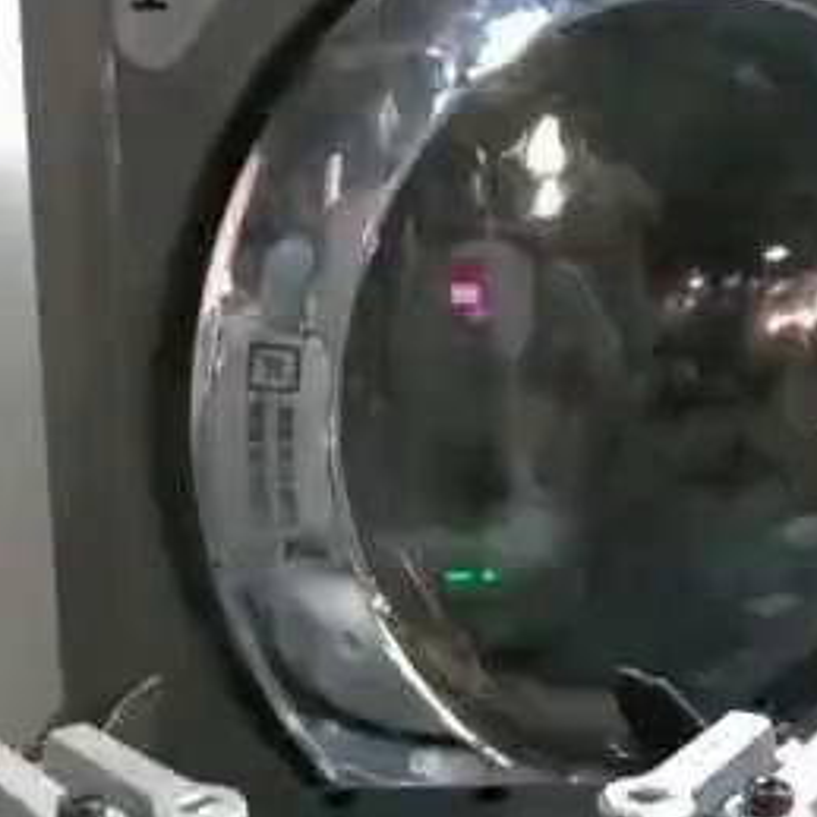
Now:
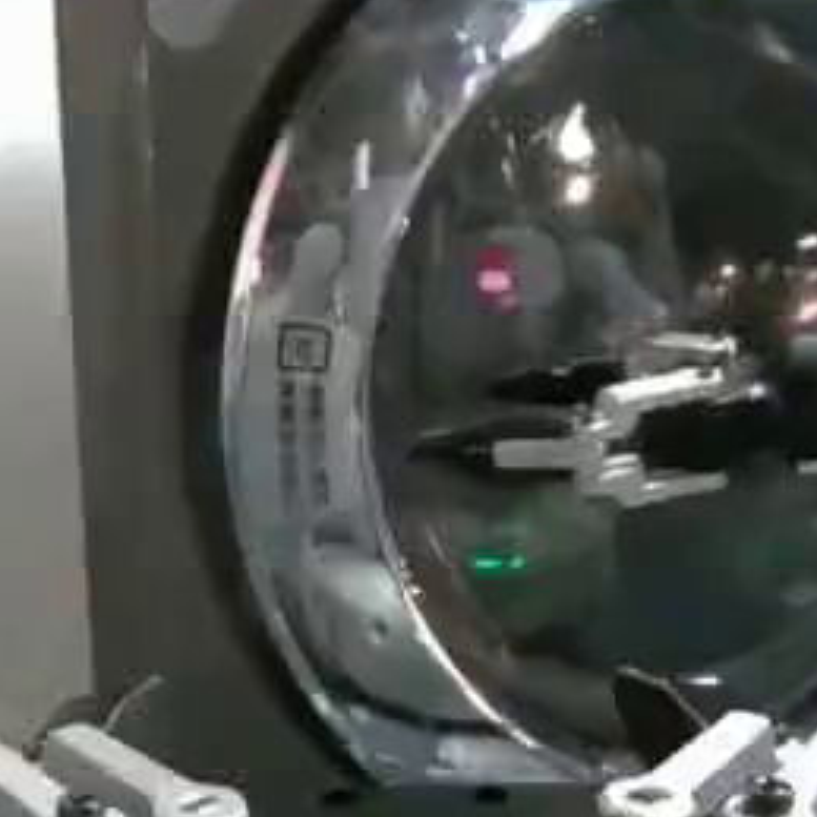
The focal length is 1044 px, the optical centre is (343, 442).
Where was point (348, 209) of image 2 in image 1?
[320, 223]
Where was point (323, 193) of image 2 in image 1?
[295, 205]
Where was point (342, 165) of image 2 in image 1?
[314, 179]
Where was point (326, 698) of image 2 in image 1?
[295, 713]
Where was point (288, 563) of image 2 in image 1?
[258, 579]
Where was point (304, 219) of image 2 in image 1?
[275, 231]
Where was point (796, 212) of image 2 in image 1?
[762, 227]
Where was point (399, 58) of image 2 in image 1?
[370, 74]
